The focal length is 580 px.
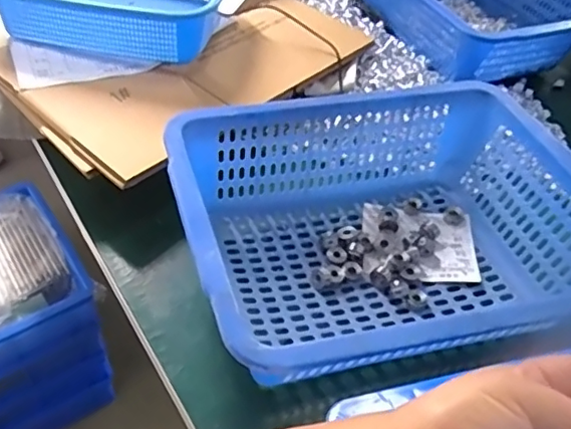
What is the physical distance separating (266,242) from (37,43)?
0.369 m

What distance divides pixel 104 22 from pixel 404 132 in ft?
1.140

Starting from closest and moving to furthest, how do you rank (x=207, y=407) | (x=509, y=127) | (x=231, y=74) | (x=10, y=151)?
1. (x=207, y=407)
2. (x=509, y=127)
3. (x=231, y=74)
4. (x=10, y=151)

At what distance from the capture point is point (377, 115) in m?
0.607

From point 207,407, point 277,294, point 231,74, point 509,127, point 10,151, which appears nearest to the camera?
point 207,407

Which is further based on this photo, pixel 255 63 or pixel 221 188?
pixel 255 63

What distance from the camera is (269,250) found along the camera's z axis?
0.590 metres

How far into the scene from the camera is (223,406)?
0.482 metres

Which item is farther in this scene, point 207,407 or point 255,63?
point 255,63

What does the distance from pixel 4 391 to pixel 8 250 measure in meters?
0.253

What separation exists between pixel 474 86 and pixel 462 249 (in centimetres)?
16.6

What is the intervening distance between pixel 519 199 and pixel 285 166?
230 mm

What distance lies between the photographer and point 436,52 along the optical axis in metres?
0.840

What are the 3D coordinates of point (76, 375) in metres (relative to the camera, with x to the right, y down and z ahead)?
(-0.404, 0.311, 1.067)

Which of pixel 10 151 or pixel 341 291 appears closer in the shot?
pixel 341 291

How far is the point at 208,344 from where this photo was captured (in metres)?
0.512

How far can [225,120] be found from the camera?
546mm

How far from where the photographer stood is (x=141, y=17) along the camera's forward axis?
24.58 inches

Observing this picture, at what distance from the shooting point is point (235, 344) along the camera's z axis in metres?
0.375

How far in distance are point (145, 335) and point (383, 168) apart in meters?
0.310

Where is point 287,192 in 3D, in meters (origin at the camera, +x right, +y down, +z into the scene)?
(-0.001, -0.022, 0.613)

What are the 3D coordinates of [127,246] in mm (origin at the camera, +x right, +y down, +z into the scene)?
(-164, 34, 582)

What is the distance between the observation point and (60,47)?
667 mm
